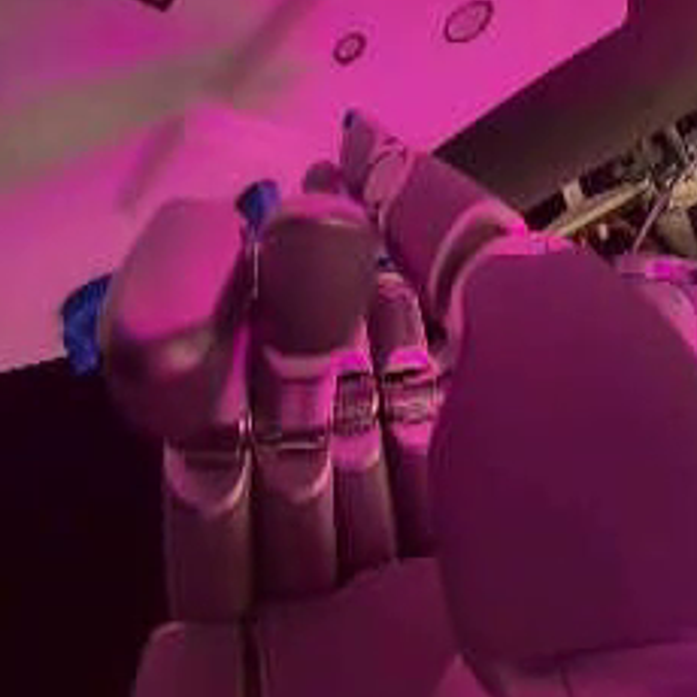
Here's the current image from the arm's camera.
The nearer to the camera, of point x=250, y=31 and point x=262, y=92, is point x=250, y=31.
The segment joining point x=562, y=19 and point x=310, y=31 has a length of 13.5 centimeters.
Weighing point x=289, y=183 against point x=443, y=65 for camera distance, the nearer is point x=443, y=65.
The distance between the lens and point x=310, y=31 is 12.2 centimeters.
The depth of point x=562, y=19 is 16.2 centimeters.
The camera is separated from point x=662, y=10 by 17.4 centimeters.
Taking depth into account, point x=262, y=92 and point x=662, y=10 are 25.1 centimeters apart.
